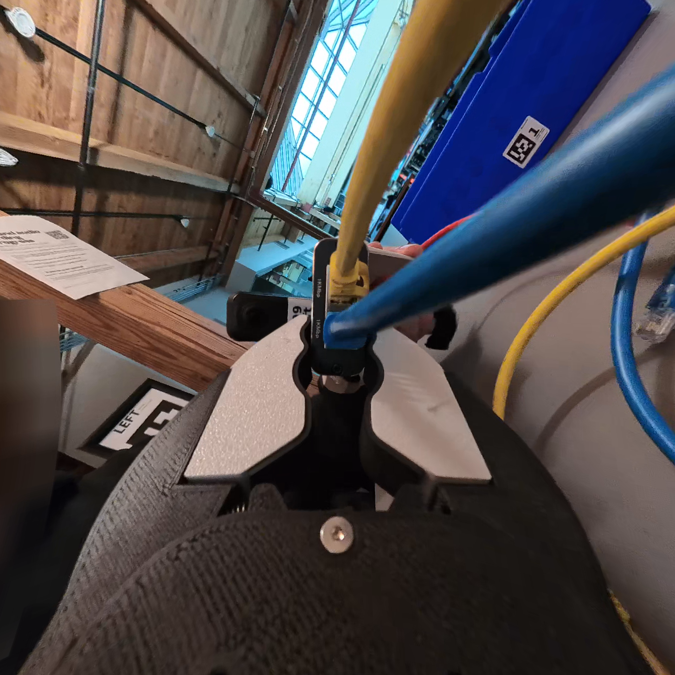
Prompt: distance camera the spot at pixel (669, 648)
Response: 8 centimetres

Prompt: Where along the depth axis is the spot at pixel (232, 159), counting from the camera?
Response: 482 centimetres

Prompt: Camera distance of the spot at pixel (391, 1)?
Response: 457 centimetres

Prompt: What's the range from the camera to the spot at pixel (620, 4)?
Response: 26 centimetres

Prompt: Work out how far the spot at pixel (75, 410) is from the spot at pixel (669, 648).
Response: 469 centimetres

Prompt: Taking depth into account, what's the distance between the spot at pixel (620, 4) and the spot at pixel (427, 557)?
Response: 47 centimetres

